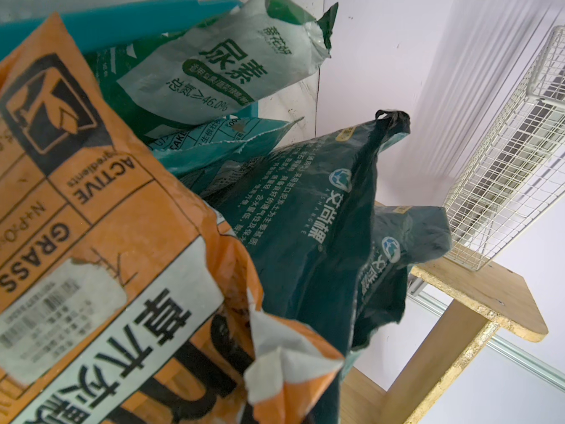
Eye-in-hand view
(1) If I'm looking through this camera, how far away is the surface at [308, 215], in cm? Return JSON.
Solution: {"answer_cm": 14.5}
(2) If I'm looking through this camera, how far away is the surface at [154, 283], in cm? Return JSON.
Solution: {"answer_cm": 9.1}
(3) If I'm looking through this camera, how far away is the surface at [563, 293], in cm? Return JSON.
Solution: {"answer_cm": 56.9}
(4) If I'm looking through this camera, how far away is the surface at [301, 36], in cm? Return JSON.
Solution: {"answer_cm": 15.6}
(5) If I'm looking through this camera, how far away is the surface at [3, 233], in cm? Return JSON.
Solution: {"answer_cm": 8.5}
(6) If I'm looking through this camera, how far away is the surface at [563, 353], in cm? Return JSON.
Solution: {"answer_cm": 67.8}
